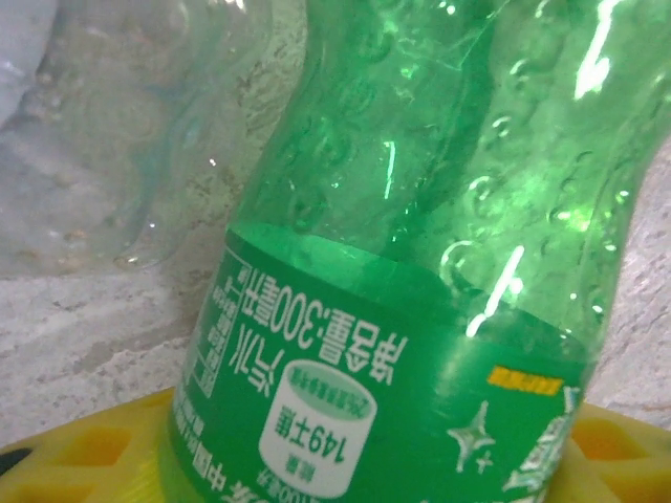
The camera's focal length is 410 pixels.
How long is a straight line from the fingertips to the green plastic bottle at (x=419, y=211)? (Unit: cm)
5.5 cm away.
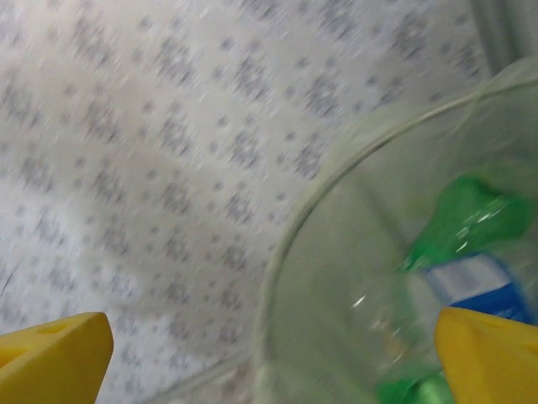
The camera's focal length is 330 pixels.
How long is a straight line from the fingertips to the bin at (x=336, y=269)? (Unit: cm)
17.1 cm away.
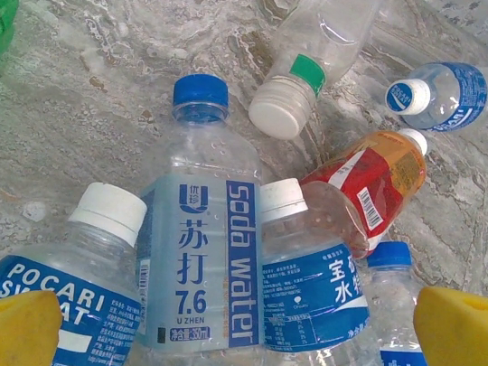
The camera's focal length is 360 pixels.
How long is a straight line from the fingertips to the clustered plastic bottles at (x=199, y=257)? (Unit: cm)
6.3 cm away.
